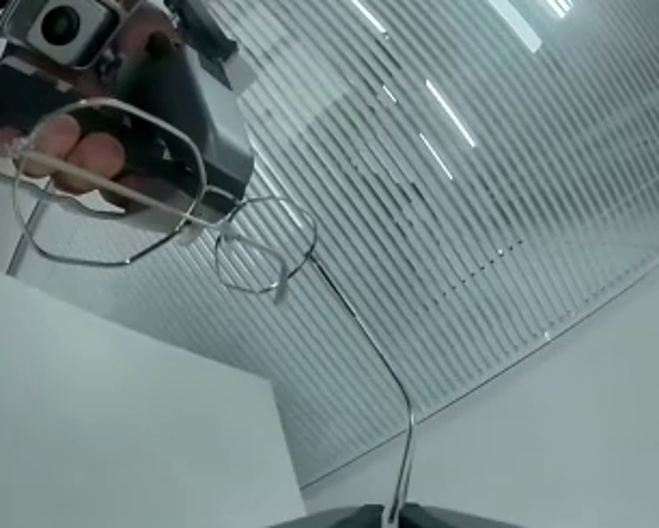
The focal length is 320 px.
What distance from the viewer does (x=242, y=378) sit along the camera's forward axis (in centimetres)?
62.8

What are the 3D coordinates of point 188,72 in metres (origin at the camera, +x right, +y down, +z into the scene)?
(-0.062, -0.084, 0.136)

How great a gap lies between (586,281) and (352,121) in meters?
0.58

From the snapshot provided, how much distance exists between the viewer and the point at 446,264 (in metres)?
0.62

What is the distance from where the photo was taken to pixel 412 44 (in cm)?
59.4

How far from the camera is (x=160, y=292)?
0.71 m

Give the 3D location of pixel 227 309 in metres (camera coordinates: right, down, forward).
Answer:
(-0.216, 0.089, 0.684)

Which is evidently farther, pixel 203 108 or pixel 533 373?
pixel 533 373

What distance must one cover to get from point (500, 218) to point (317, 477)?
696 mm

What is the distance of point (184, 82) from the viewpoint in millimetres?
136

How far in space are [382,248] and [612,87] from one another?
60.8cm

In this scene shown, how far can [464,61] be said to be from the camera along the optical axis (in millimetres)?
579

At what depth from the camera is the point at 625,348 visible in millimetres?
459

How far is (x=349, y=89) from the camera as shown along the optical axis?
628mm

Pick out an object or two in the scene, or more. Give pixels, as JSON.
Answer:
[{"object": "lenses", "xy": [265, 248]}]

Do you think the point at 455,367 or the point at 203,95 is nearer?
the point at 203,95

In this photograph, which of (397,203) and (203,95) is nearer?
(203,95)

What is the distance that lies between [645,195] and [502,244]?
1.181ft
